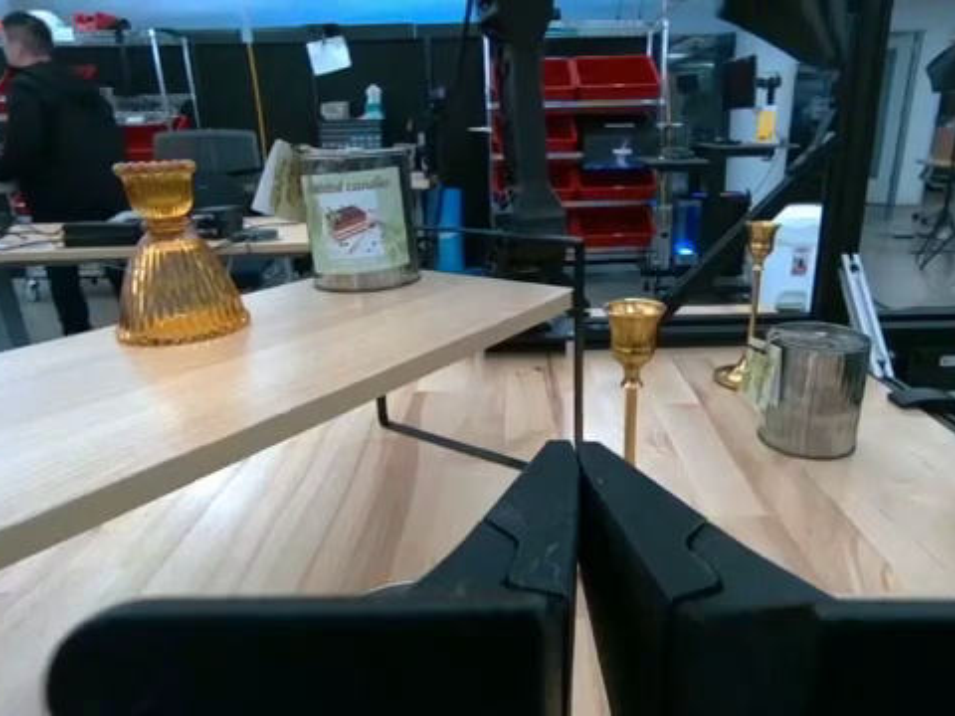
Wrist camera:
The black frame rail at x=577, y=337 closer than 80 centimetres to the fingertips? -> yes
How much further along its pointing direction must the tool tip go to reach the level of the silver-grey metal cylinder at x=812, y=414? Write numbers in words. -> thirty-six centimetres
What is the lateral distance, with direction, from the gripper tips to the silver-grey metal cylinder at x=812, y=414? Write numbers in words. -> right by twenty-two centimetres
